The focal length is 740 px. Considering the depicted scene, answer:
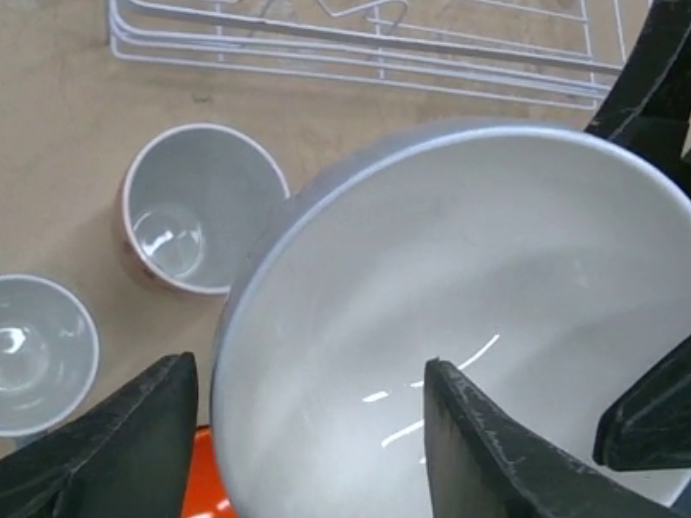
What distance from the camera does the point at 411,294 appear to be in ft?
0.534

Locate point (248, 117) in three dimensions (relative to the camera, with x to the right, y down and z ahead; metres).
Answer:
(-0.062, -0.091, 0.471)

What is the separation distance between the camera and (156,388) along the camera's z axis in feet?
0.392

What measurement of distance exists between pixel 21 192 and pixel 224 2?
0.179 metres

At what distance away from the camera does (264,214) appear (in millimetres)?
381

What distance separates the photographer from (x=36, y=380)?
0.346m

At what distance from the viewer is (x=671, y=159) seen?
0.229 m

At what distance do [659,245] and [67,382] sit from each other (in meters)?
0.267

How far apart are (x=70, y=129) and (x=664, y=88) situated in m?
0.325

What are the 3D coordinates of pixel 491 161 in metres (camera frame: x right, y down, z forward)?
(0.028, -0.019, 0.143)

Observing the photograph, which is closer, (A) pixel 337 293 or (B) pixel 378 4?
(A) pixel 337 293

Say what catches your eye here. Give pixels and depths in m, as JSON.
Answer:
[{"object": "pale blue mug", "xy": [12, 353], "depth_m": 0.346}, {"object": "pink mug", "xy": [202, 207], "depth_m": 0.427}]

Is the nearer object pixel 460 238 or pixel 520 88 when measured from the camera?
pixel 460 238

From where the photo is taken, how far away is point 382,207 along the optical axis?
0.145 meters

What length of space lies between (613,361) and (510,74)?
17.12 inches

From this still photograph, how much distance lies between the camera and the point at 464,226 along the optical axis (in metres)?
0.155

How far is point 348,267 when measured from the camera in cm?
15.1

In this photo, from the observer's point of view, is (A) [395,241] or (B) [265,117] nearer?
(A) [395,241]
